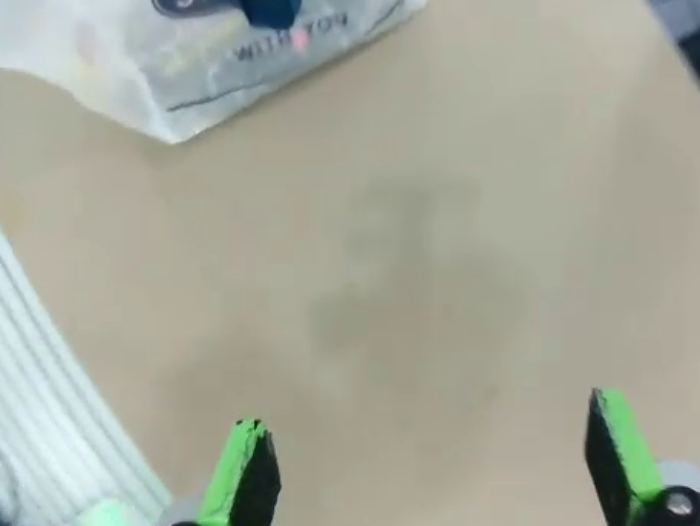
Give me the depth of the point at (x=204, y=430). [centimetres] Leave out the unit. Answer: 44.6
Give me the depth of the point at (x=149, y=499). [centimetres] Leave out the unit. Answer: 56.5
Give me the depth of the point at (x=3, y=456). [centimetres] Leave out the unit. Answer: 57.0
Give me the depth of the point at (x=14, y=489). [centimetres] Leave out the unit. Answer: 57.3
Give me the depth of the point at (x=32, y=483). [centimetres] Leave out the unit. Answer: 57.3
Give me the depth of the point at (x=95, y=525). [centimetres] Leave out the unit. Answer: 56.8
